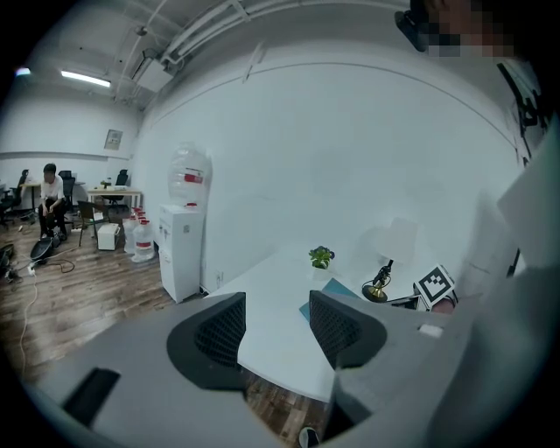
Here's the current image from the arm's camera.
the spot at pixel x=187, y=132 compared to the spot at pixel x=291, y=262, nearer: spot at pixel x=291, y=262
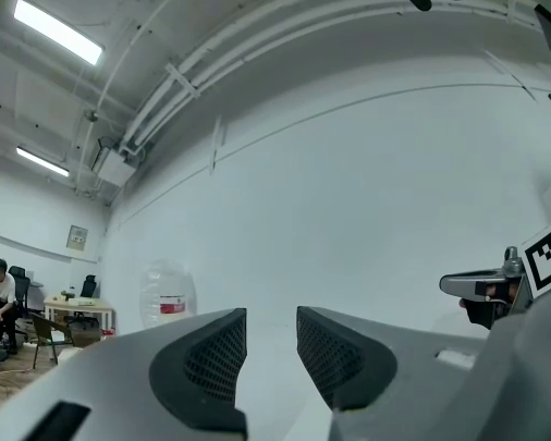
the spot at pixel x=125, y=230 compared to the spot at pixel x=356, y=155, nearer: spot at pixel x=356, y=155
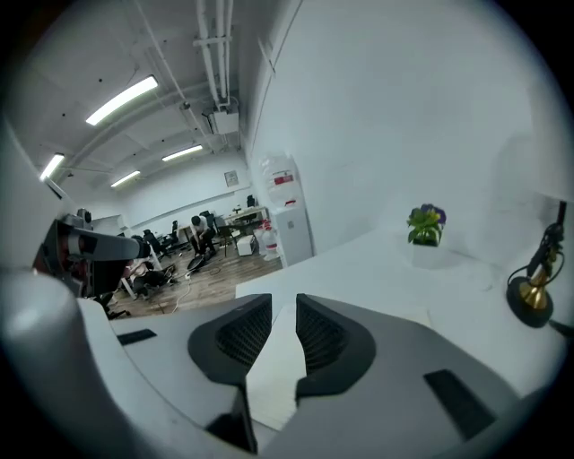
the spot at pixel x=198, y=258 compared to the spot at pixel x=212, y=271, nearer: spot at pixel x=212, y=271
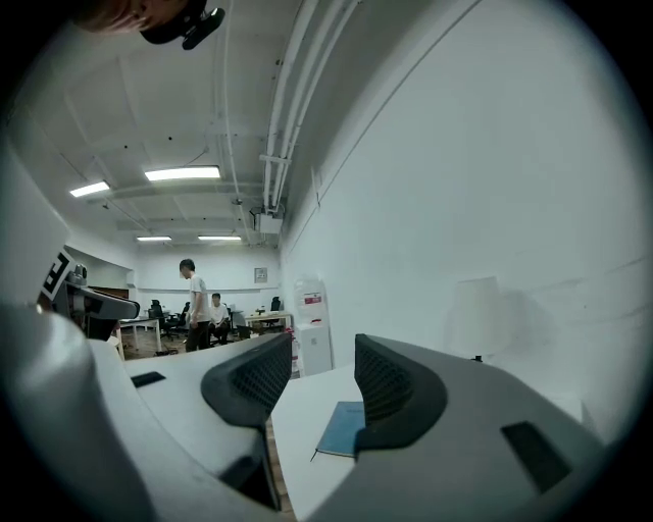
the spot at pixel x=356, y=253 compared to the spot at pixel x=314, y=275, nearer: spot at pixel x=356, y=253
